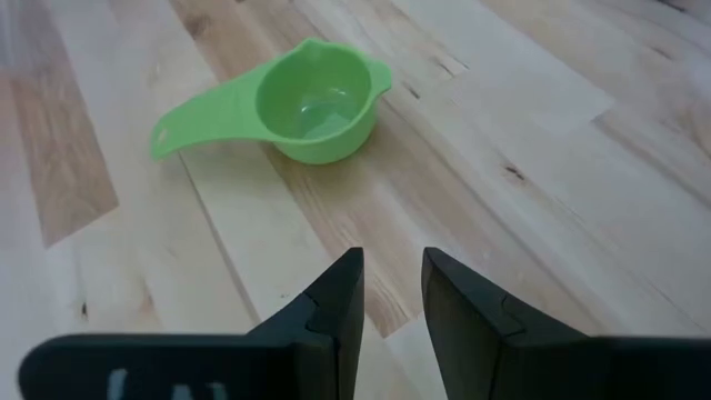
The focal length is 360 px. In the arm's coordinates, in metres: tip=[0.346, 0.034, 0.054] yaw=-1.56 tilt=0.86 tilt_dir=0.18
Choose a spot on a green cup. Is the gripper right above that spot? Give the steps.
Green cup: at (298, 103)
Going straight down, the gripper lands at: (411, 307)
Offset right in the image ≈ -0.057 m
Offset up in the image ≈ 0.114 m
Image right, in the arm's axes = (cos(yaw), sin(yaw)) = (cos(-1.56), sin(-1.56)) = (0.011, -1.000)
Image up, in the arm's axes = (-sin(yaw), cos(yaw)) = (1.000, 0.011)
Move = offset right × image right + offset up × image up = -0.057 × (0.011, -1.000) + 0.114 × (1.000, 0.011) = (0.113, 0.058) m
Goal = tip + move = (0.346, 0.034) + (0.113, 0.058) = (0.459, 0.092) m
Length of the move = √(0.113² + 0.058²) = 0.127 m
Lined up (within 0.02 m)? 0.127 ≥ 0.02, so no
